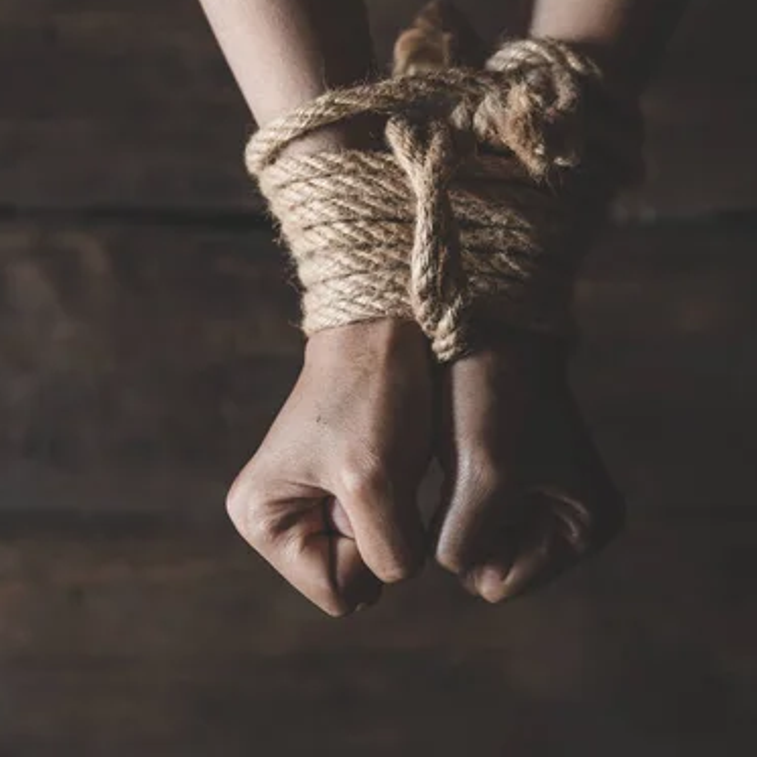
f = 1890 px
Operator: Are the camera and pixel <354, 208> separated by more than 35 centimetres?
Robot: Yes.
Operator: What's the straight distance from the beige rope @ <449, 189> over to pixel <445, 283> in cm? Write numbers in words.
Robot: Five centimetres.
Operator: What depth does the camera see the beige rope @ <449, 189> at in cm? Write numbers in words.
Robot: Eighty-three centimetres.
